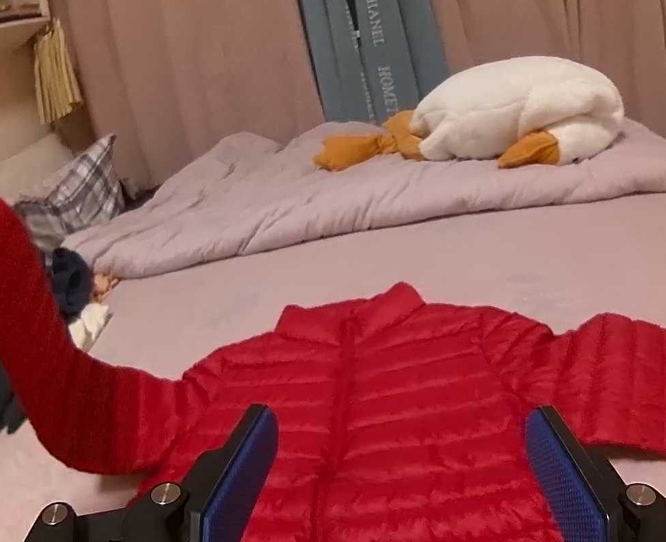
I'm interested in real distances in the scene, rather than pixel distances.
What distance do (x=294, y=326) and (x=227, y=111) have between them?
4.058 feet

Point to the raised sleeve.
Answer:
(17,310)

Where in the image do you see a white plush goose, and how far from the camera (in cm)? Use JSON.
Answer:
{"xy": [511, 113], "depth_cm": 75.4}

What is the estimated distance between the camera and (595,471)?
0.070 metres

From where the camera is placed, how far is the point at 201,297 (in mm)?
759

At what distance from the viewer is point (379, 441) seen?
339mm

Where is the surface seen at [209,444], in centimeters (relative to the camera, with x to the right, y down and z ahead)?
(-13.1, 17.1, 38.9)

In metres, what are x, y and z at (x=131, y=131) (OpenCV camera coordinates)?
(-0.852, -0.583, 1.549)

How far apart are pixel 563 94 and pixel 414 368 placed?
0.647 meters

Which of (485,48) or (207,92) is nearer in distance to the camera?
(485,48)

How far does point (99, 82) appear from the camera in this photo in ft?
4.747

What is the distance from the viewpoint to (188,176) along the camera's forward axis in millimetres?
1350

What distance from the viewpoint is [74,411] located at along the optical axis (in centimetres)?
32.3

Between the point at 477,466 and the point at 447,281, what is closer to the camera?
the point at 477,466

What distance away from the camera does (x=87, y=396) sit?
342 millimetres

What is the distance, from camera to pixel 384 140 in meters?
1.100

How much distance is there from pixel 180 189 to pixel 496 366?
1.188m

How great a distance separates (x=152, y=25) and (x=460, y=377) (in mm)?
1652

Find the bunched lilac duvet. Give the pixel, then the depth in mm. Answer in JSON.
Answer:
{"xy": [334, 194], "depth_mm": 844}

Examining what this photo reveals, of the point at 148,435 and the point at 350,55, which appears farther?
the point at 350,55
